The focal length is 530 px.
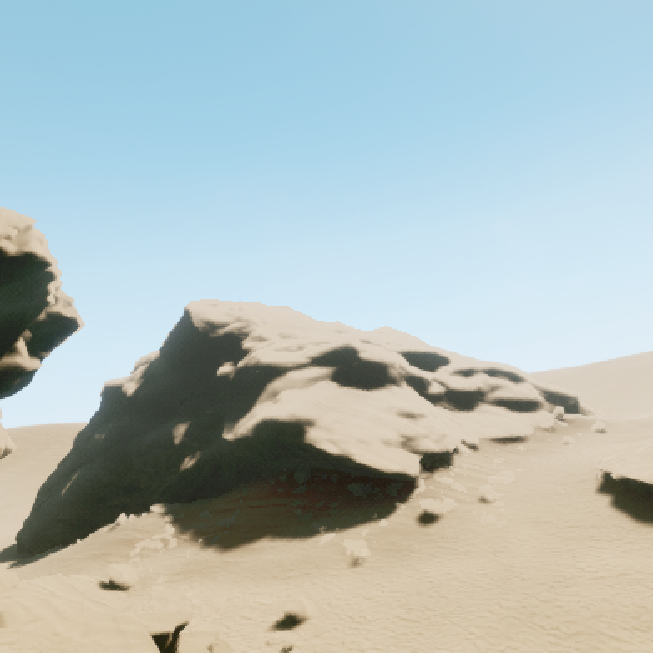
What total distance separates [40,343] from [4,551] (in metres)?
47.4

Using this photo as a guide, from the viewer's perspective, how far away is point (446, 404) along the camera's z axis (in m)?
47.9

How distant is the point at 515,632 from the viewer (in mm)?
18783

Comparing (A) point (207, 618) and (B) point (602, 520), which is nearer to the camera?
(A) point (207, 618)

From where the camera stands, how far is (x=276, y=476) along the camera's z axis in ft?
131

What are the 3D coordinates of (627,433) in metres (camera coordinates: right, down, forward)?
(25.44, 9.10, 43.55)

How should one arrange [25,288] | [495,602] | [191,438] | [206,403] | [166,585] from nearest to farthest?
[25,288], [495,602], [166,585], [191,438], [206,403]

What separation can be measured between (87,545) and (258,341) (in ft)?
74.3

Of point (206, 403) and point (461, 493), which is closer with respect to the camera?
point (461, 493)

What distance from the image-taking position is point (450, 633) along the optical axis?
757 inches

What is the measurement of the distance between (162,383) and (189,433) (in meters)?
9.91

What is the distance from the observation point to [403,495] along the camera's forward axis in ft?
112

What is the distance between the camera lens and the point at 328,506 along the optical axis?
115 ft

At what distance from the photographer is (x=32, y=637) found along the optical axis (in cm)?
1066

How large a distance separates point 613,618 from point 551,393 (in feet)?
115

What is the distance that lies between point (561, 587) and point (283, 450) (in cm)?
2221

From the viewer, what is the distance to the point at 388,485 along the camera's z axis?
35.5 meters

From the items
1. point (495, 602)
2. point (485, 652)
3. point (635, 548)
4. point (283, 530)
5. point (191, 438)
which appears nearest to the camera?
point (485, 652)

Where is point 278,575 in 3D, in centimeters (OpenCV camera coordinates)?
(-245, 1321, 2843)

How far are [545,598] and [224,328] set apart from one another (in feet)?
139

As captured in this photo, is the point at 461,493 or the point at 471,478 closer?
the point at 461,493

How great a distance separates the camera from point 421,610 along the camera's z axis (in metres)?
21.5

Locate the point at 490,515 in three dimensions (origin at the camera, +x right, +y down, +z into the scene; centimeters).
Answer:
(970, 1115, 3083)
